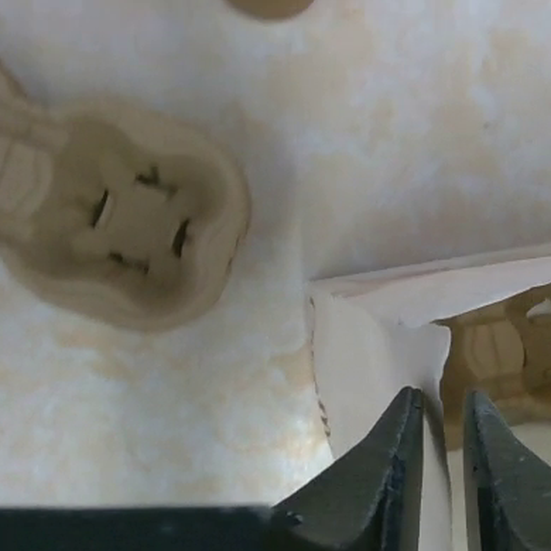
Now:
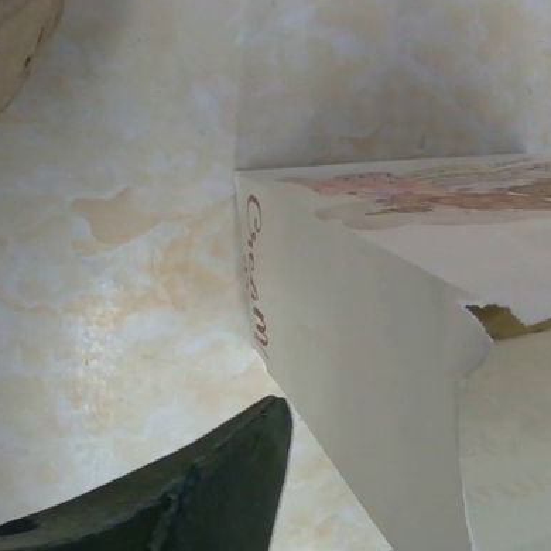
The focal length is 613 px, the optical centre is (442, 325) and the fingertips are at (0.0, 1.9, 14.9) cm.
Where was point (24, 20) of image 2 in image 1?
[226, 233]
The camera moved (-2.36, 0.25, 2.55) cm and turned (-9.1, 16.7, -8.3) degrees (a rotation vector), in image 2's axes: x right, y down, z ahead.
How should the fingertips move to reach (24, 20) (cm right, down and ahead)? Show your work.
Same point in image 1: (226, 233)
Lens distortion: too large to triangulate
Estimated depth ≈ 22.9 cm
Right of the camera ≈ -15.9 cm
Down from the camera ≈ -11.6 cm
From the fingertips = (right, down, depth) - fingertips = (-15.9, -11.6, 22.9) - (0.0, 1.9, 14.9) = (-15.9, -13.5, 8.0) cm
Between the fingers? no
